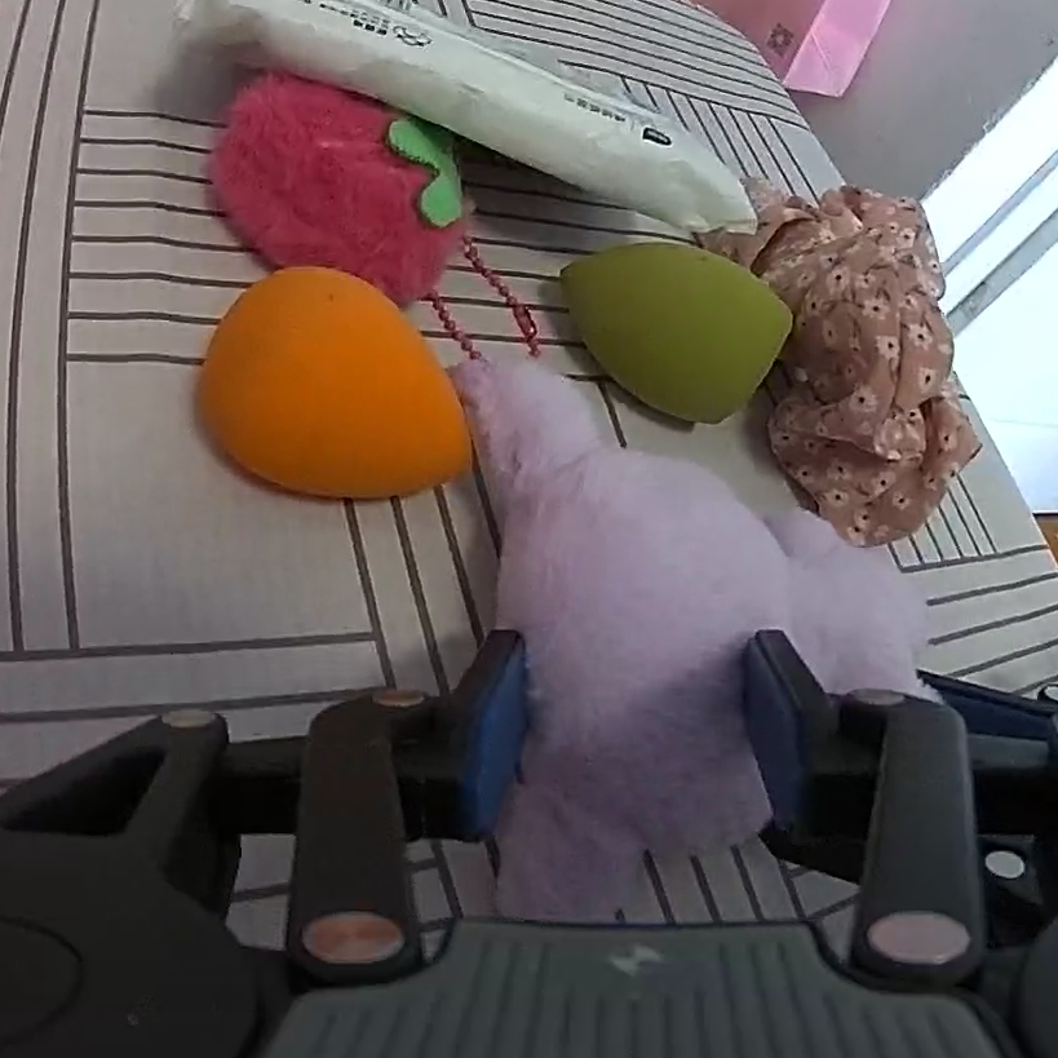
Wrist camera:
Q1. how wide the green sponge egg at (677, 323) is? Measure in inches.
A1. 1.4

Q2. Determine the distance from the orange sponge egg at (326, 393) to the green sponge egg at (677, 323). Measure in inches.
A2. 3.4

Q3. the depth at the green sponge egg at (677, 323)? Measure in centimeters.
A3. 21.1

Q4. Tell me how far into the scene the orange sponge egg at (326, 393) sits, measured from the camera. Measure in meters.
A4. 0.152

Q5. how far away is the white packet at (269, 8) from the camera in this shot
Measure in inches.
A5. 6.7

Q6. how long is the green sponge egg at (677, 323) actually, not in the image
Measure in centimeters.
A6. 5.0

